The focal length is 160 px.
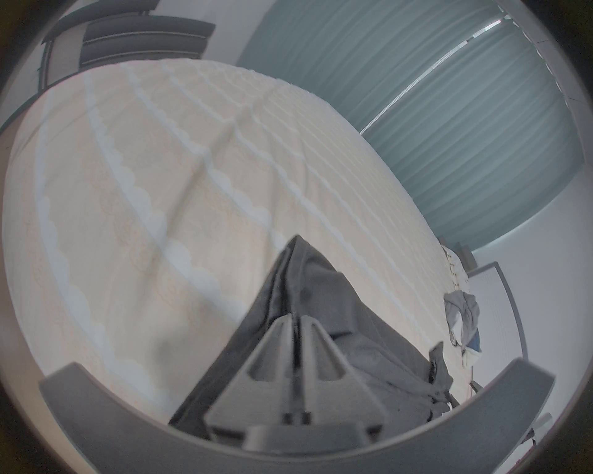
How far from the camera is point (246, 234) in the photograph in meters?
0.136

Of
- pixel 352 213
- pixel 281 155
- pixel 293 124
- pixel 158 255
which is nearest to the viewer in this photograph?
pixel 158 255

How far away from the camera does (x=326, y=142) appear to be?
38.1cm

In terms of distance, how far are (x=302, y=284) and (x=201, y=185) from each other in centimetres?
12.7

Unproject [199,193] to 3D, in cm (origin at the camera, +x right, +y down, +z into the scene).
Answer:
(-8.5, -3.9, 12.5)

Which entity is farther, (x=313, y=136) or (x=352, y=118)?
(x=352, y=118)

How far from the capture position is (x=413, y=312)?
0.263 meters

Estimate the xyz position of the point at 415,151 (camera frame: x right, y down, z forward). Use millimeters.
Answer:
(1029, -744, 1083)

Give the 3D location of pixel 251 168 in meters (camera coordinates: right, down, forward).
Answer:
(-0.052, -0.081, 0.175)

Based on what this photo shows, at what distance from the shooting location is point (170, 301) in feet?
0.266

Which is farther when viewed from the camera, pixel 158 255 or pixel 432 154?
pixel 432 154

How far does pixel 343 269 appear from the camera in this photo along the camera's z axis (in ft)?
0.633

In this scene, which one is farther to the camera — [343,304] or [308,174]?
[308,174]

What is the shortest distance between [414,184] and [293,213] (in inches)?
62.97

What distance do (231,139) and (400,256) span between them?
399mm

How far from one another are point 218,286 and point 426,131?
1.678m

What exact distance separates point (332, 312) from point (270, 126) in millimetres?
304

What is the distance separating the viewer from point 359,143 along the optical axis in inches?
27.51

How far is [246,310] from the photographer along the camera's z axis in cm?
10.8

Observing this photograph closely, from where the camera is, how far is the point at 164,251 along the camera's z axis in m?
0.091

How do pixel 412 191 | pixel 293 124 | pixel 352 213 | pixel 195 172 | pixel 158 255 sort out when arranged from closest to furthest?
1. pixel 158 255
2. pixel 195 172
3. pixel 352 213
4. pixel 293 124
5. pixel 412 191

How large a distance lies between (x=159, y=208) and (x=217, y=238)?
51 mm

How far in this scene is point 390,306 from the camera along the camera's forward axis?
22.1cm
